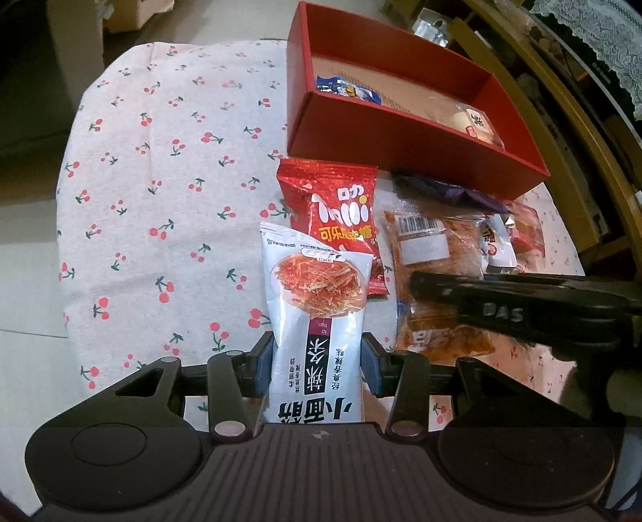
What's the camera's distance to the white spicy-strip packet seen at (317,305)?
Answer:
I'd say 14.2 cm.
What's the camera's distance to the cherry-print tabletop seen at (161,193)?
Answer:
I'd say 18.9 cm.
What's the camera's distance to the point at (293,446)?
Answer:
I'd say 5.4 cm.
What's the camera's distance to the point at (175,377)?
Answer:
I'd say 8.0 cm.
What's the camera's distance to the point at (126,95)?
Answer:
I'd say 19.5 cm.
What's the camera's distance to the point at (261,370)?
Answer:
I'd say 11.2 cm.
